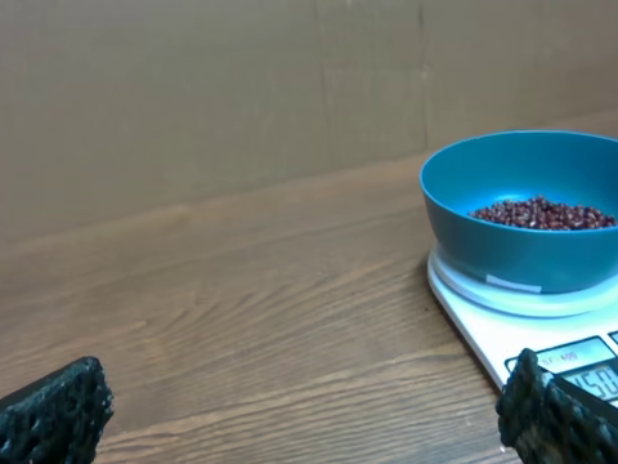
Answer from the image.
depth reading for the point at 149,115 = 55.9 centimetres
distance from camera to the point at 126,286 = 45.4 centimetres
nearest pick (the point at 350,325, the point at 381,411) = The point at 381,411
